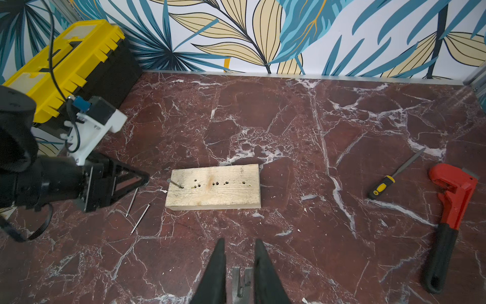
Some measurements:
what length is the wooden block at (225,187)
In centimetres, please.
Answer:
Best guess, 20.0 cm.
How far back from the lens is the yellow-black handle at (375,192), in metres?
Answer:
Looks like 0.333 m.
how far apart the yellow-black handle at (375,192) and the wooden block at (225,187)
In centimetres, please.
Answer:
Roughly 29.7 cm in a straight line.
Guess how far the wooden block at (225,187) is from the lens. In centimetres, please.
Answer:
It's 35.9 cm away.
